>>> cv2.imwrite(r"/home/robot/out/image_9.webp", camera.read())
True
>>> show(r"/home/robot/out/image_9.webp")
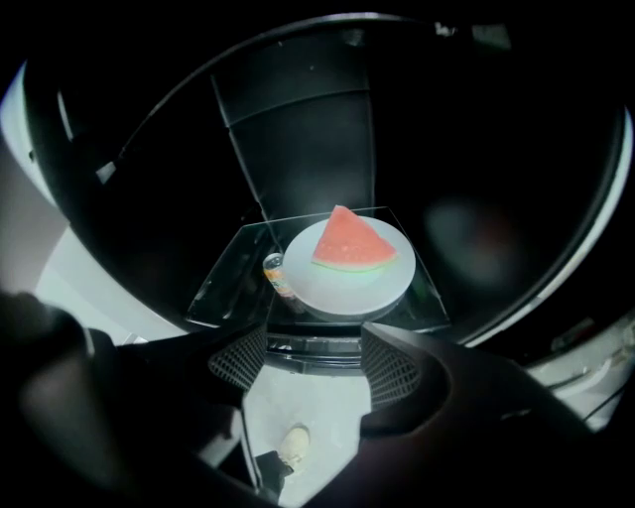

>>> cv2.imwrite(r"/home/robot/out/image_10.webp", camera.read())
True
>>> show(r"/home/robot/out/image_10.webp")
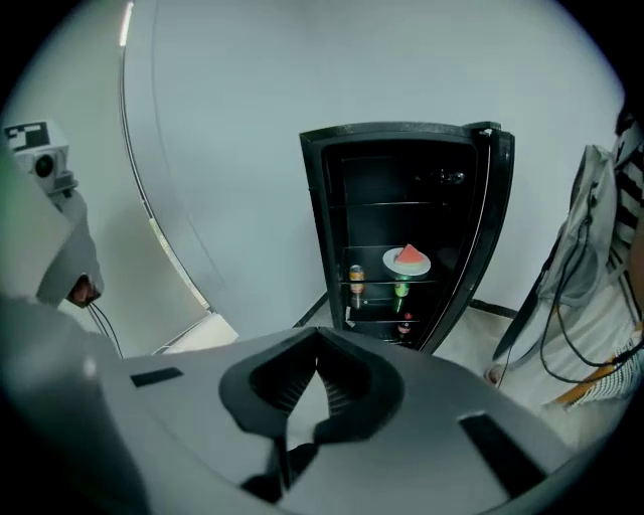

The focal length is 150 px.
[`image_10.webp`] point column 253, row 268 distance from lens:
0.675 metres
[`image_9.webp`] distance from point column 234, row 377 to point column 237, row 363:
0.008 metres
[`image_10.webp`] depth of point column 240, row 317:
0.670 metres
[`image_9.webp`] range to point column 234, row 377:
0.056 metres
